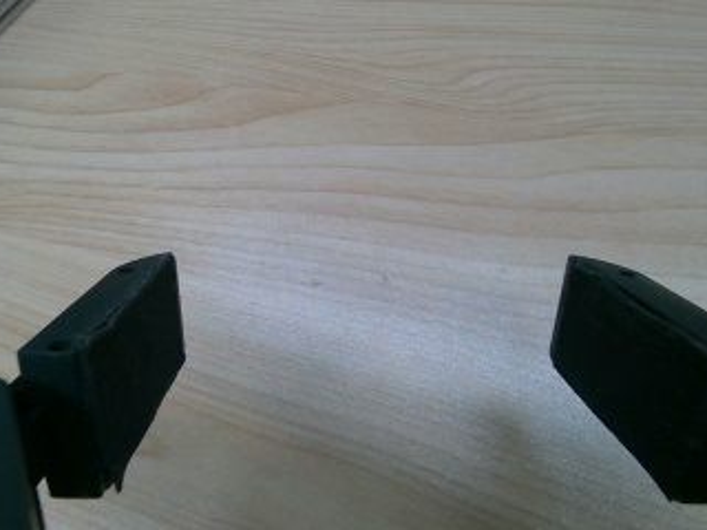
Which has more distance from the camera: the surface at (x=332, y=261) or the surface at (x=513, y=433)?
The surface at (x=332, y=261)
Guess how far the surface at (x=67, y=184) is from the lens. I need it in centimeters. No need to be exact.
Approximately 17 cm
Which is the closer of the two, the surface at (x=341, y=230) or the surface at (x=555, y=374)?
The surface at (x=555, y=374)
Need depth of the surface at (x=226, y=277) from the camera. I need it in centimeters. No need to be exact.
Approximately 14 cm
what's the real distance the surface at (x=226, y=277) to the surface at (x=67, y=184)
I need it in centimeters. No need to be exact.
Approximately 8 cm
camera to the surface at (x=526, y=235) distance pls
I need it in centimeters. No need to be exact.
Approximately 14 cm
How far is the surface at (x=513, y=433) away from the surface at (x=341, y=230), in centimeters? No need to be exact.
Approximately 7 cm
